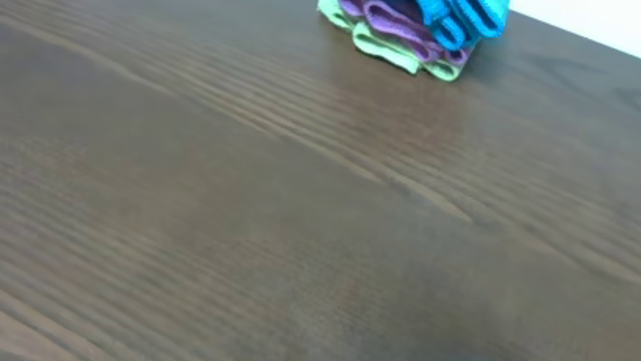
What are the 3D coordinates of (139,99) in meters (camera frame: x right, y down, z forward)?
(-0.120, -0.054, 0.367)

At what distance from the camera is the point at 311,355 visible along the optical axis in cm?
23.9

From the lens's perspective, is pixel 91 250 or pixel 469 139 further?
pixel 469 139

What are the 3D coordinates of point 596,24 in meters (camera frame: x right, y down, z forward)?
(0.312, -0.178, 0.549)

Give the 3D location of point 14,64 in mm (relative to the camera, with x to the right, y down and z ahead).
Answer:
(-204, -77, 379)

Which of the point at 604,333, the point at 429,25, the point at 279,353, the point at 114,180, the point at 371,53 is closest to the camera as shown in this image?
the point at 279,353

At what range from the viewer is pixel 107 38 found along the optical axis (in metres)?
0.42

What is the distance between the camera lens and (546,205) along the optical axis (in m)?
0.33

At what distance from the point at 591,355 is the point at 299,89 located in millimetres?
270

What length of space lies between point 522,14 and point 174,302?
49.0 centimetres

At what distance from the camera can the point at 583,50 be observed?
0.51m

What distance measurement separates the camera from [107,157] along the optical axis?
12.70 inches

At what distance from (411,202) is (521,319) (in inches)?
3.90

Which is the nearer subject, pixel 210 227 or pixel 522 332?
pixel 522 332

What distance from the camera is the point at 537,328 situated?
0.847 ft

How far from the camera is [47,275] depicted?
0.853 feet

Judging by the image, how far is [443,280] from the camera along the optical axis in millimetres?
277

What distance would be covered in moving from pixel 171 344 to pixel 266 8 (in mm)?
338

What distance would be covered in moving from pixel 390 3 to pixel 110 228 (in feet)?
0.83

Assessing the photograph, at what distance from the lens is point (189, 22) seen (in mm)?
448

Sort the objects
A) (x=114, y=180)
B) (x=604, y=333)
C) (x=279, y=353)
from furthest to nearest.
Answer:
(x=114, y=180), (x=604, y=333), (x=279, y=353)

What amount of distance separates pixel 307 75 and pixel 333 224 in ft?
0.51

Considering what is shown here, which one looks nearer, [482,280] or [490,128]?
[482,280]
